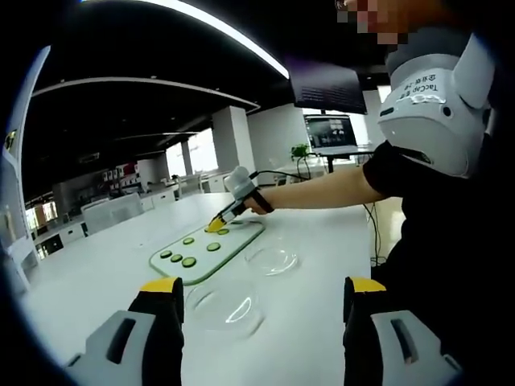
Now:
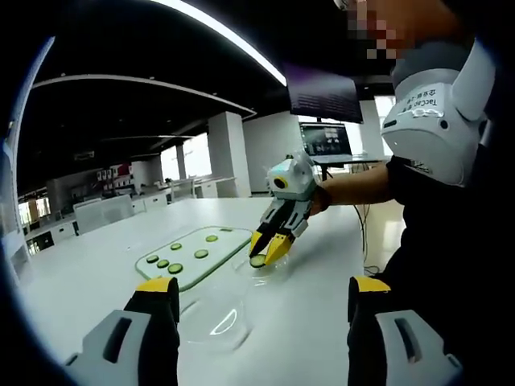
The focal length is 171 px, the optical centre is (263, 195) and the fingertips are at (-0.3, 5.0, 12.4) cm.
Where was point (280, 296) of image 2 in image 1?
[292, 284]
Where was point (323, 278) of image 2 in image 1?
[332, 267]
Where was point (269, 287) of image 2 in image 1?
[282, 276]
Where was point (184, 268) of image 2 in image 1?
[198, 262]
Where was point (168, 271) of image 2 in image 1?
[182, 265]
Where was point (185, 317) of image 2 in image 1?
[201, 307]
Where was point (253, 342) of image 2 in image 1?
[266, 329]
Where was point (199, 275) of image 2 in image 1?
[213, 267]
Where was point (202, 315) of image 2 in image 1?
[217, 304]
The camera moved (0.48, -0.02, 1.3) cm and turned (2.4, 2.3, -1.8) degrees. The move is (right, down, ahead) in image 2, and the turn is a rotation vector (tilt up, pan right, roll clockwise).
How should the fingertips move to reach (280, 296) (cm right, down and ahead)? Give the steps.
Same point in image 1: (292, 284)
Lens distortion: too large to triangulate
Estimated depth ≈ 21.1 cm
Right of the camera ≈ 2.5 cm
Down from the camera ≈ 14.3 cm
From the fingertips = (right, down, depth) − fingertips = (2.5, 14.3, 21.1) − (-0.3, 5.0, 12.4) = (2.8, 9.3, 8.7) cm
Between the fingers? no
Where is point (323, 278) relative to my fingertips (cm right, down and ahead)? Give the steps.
Same point in image 1: (332, 267)
Lens distortion: too large to triangulate
Estimated depth ≈ 23.3 cm
Right of the camera ≈ 9.6 cm
Down from the camera ≈ 13.0 cm
From the fingertips = (right, down, depth) − fingertips = (9.6, 13.0, 23.3) − (-0.3, 5.0, 12.4) = (9.9, 8.0, 10.9) cm
Between the fingers? no
